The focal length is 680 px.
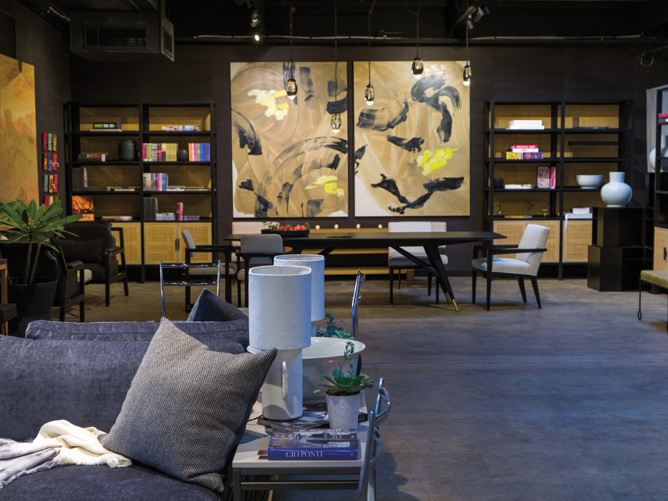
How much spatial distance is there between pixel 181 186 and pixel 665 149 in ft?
20.3

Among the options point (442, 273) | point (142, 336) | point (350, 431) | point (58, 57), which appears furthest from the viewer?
point (58, 57)

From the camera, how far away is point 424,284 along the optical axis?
9069 millimetres

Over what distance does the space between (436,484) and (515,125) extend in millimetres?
7219

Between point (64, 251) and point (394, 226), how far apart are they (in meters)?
4.03

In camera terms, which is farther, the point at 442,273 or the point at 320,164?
the point at 320,164

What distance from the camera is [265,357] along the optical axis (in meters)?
2.02

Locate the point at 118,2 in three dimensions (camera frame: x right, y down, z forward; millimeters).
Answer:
(-2343, -2696, 7360)

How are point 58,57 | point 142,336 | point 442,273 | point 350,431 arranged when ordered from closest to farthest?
point 350,431 < point 142,336 < point 442,273 < point 58,57

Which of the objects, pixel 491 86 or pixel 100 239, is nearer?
pixel 100 239

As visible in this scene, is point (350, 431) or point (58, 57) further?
point (58, 57)

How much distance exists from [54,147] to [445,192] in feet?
17.2

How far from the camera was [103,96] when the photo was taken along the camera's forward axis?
9356 millimetres

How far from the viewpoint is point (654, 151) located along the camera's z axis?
8997mm

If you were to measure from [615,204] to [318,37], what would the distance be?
452 cm

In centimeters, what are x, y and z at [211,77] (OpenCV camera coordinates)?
(-170, -240, 941)

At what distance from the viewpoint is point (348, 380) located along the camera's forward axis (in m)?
2.03

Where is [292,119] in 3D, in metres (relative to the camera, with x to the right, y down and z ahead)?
(-0.58, -1.84, 9.50)

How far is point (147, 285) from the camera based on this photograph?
902cm

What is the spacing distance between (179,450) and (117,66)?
833 cm

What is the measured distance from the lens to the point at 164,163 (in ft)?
30.0

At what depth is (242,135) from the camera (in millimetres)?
9476

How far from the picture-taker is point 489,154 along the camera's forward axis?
944 cm
